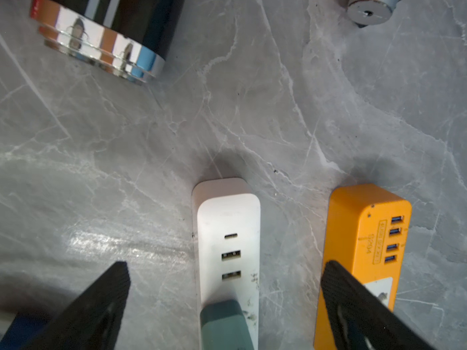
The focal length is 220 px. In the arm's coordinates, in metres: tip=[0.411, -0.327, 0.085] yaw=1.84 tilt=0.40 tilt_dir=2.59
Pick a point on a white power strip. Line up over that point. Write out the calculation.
White power strip: pixel (226, 209)
Going straight down, the gripper lands at: (207, 224)
Gap right in the picture ≈ 0.011 m
Gap up in the picture ≈ 0.007 m
Picture right, in the arm's axes = (cos(yaw), sin(yaw)) = (cos(1.84), sin(1.84)) = (-0.266, 0.964)
Picture up, in the arm's axes = (-sin(yaw), cos(yaw)) = (-0.964, -0.266)
Move = gap right × picture right + gap up × picture up = 0.011 × (-0.266, 0.964) + 0.007 × (-0.964, -0.266) = (-0.010, 0.009) m
Goal = tip + move = (0.411, -0.327) + (-0.010, 0.009) = (0.401, -0.318) m
Length of the move = √((-0.010)² + 0.009²) = 0.013 m
Already lined up (within 0.02 m)? 0.013 < 0.02, so yes
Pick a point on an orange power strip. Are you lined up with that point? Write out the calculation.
Orange power strip: pixel (369, 214)
Going straight down, the gripper lands at: (207, 224)
Gap right in the picture ≈ 0.114 m
Gap up in the picture ≈ -0.009 m (as if seen from straight overhead; perspective puts the point's pixel above the landing spot)
Picture right, in the arm's axes = (cos(yaw), sin(yaw)) = (cos(1.84), sin(1.84)) = (-0.266, 0.964)
Picture up, in the arm's axes = (-sin(yaw), cos(yaw)) = (-0.964, -0.266)
Move = gap right × picture right + gap up × picture up = 0.114 × (-0.266, 0.964) + (-0.009) × (-0.964, -0.266) = (-0.022, 0.112) m
Goal = tip + move = (0.411, -0.327) + (-0.022, 0.112) = (0.389, -0.215) m
Length of the move = √((-0.022)² + 0.112²) = 0.114 m
Lined up (within 0.02 m)? 0.114 ≥ 0.02, so no
